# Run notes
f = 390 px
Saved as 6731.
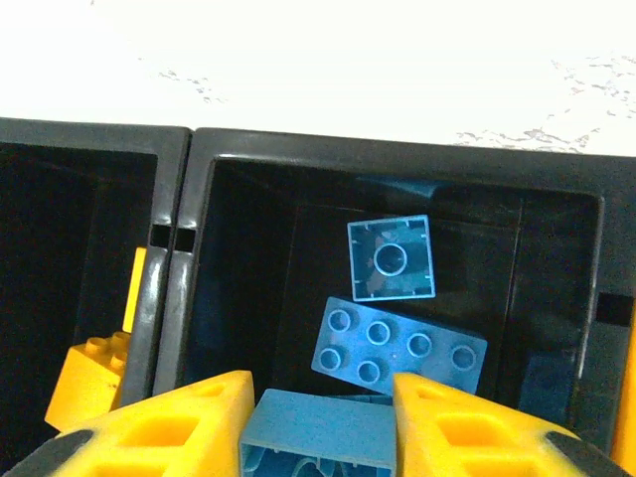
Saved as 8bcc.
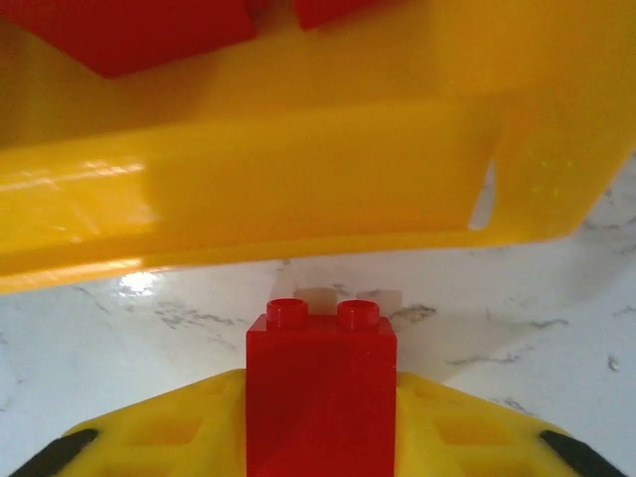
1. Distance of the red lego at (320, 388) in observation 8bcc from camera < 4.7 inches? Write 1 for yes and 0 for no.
1
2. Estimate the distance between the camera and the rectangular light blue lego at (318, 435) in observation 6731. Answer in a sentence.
In camera coordinates, the rectangular light blue lego at (318, 435) in observation 6731 has a depth of 3.3 inches.
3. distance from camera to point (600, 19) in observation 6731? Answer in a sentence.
The camera sees point (600, 19) in observation 6731 at a depth of 6.3 inches.
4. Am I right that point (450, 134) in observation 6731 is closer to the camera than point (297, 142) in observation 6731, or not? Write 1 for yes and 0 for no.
0
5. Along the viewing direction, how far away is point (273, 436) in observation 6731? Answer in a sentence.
In camera coordinates, point (273, 436) in observation 6731 has a depth of 3.2 inches.
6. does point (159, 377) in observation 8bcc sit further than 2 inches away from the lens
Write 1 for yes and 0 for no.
1
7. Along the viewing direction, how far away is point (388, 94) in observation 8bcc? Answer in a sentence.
As far as I can tell, point (388, 94) in observation 8bcc is 3.5 inches from the camera.
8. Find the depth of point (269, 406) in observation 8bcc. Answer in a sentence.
The camera is separated from point (269, 406) in observation 8bcc by 3.2 inches.
